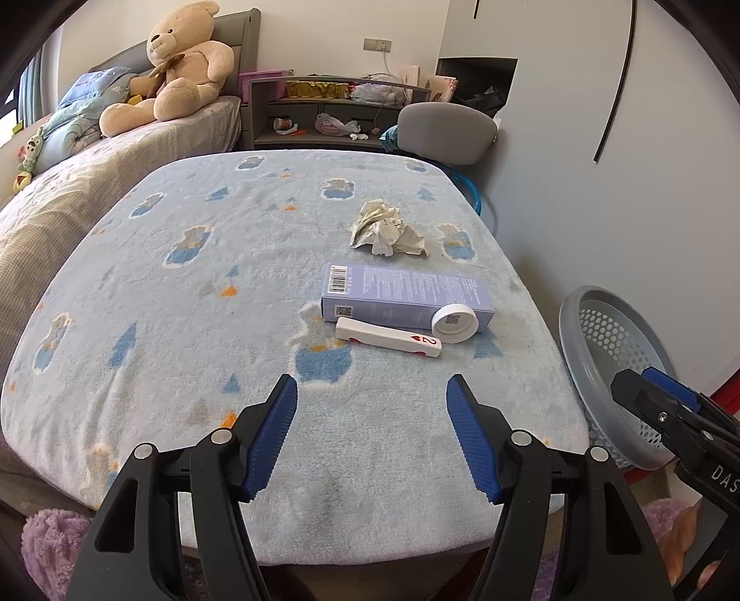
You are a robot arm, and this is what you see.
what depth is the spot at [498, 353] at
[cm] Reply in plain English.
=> 24.4 centimetres, roughly.
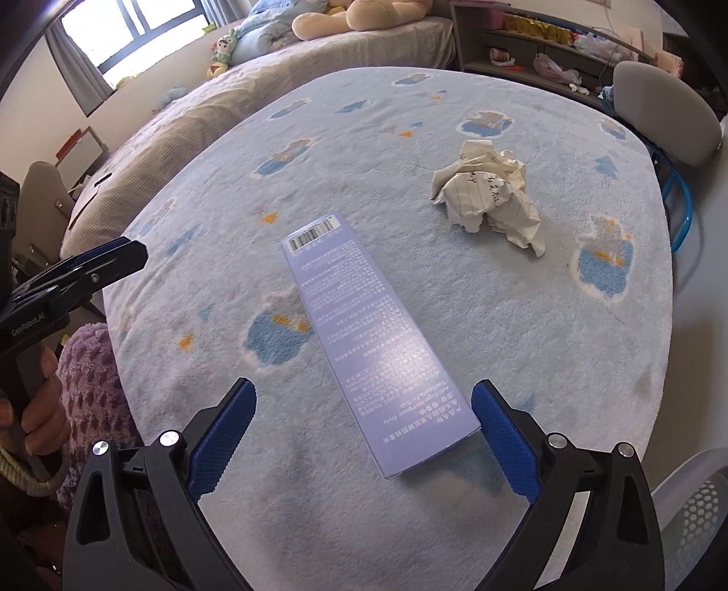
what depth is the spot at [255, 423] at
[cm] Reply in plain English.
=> 14.7 centimetres, roughly.
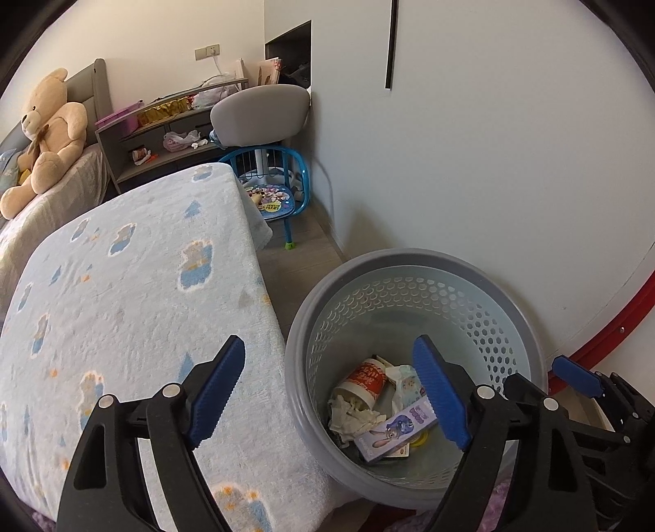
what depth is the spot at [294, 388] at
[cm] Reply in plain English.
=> 17.0 centimetres, roughly.
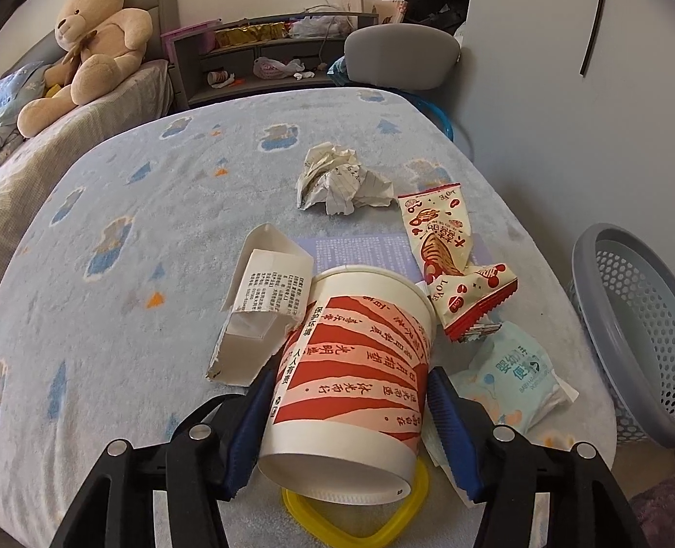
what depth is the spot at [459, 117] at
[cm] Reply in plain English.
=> 82.9 centimetres, roughly.
